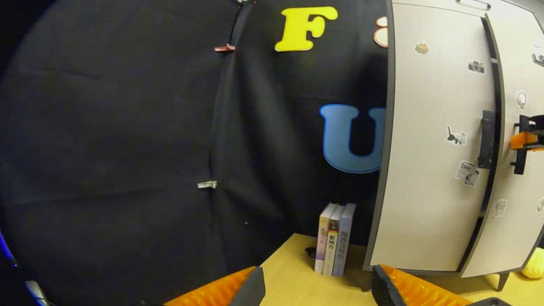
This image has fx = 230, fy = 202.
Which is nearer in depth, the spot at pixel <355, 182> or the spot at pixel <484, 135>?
spot at pixel <484, 135>
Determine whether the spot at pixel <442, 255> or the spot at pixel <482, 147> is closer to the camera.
spot at pixel <482, 147>
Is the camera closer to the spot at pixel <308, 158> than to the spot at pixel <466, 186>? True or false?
false
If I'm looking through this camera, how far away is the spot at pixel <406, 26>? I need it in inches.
15.5
